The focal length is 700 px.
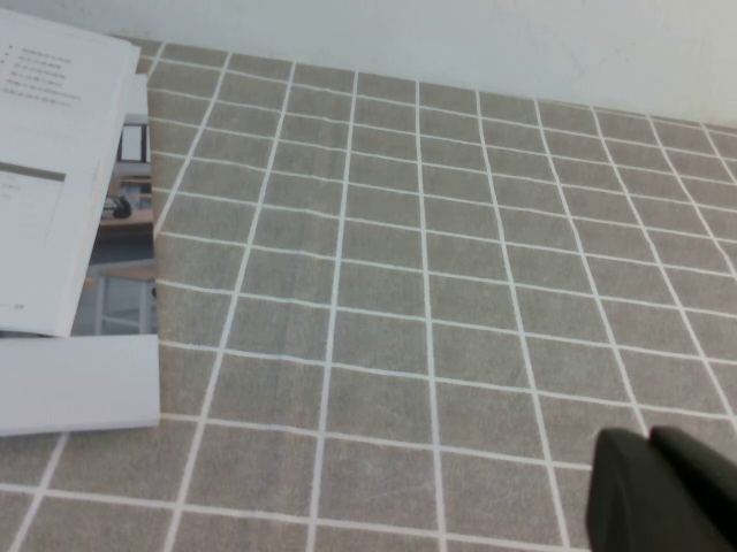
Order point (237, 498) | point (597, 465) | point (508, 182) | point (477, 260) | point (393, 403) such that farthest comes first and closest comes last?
point (508, 182) → point (477, 260) → point (393, 403) → point (237, 498) → point (597, 465)

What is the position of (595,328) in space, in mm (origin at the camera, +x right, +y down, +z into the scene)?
(124, 20, 379)

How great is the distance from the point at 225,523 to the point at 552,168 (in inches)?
14.00

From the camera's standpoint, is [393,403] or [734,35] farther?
[734,35]

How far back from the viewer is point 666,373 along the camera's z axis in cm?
36.2

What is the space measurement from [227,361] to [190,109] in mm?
231

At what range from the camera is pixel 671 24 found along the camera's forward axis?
1.806ft

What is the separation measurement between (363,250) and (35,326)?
0.570 feet

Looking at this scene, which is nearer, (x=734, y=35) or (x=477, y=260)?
(x=477, y=260)

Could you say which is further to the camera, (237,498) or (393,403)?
(393,403)

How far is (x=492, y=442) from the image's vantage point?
0.308 meters

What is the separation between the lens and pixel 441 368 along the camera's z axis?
13.22 inches

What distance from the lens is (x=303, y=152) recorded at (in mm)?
462

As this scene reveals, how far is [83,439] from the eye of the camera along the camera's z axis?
271mm

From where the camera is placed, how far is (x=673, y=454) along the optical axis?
0.337ft

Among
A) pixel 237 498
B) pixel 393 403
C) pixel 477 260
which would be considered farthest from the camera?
pixel 477 260

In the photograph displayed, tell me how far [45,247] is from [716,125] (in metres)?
0.550

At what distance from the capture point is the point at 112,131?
41.8 cm

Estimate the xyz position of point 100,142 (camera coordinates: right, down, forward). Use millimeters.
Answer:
(-153, -86, 405)

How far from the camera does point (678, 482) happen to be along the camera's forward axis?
9.5 cm

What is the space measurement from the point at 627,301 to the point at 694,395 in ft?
0.224

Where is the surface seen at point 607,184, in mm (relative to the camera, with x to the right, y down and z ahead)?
(171, -76, 501)

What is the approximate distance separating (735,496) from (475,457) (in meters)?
0.215
